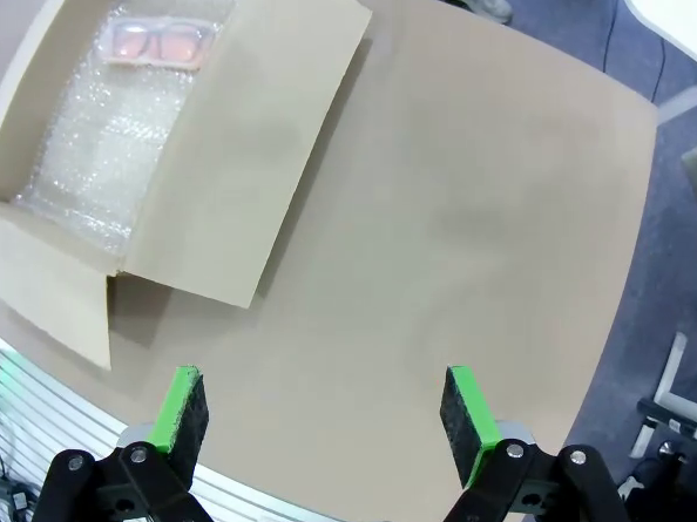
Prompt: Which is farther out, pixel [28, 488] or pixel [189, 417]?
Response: Pixel [28, 488].

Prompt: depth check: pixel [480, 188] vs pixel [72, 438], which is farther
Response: Pixel [72, 438].

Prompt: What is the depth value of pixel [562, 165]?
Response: Approximately 41.5 cm.

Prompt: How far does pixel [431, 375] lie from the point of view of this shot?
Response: Approximately 41.7 cm.

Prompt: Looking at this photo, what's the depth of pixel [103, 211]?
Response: Approximately 43.4 cm.

